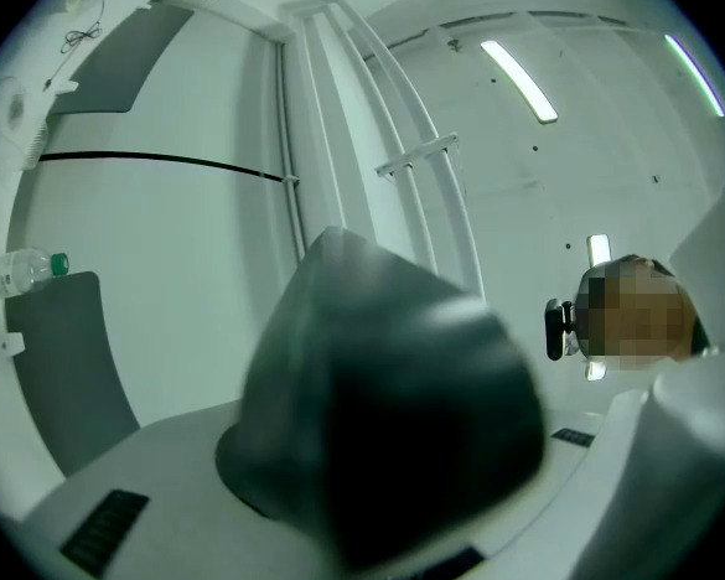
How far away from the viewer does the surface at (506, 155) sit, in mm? Depth: 1353 millimeters.
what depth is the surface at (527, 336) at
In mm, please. Approximately 1402 millimeters.
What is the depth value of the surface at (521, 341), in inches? Maybe 56.4 inches.
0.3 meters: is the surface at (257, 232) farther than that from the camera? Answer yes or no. yes
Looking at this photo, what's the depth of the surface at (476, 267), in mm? Close to 731 millimeters.
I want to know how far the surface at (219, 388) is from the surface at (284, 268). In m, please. Close to 0.559 meters.
